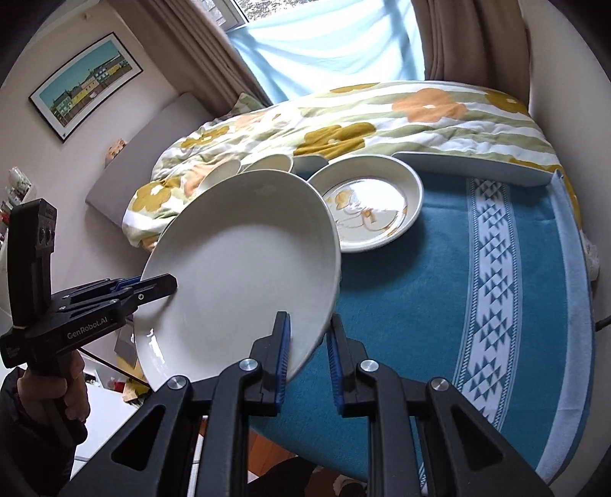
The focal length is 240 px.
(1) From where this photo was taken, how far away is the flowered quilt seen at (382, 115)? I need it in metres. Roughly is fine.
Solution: Depth: 0.70 metres.
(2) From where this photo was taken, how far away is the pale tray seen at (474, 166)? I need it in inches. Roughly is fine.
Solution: The camera is 9 inches from the pale tray seen at (474, 166).
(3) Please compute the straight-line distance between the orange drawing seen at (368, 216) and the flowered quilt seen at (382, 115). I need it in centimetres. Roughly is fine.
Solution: Straight line: 65 centimetres.
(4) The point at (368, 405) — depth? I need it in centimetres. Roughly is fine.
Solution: Depth: 6 centimetres.
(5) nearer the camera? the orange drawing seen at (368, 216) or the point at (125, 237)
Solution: The orange drawing seen at (368, 216), I think.
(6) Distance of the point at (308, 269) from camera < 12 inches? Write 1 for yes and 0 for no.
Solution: 1
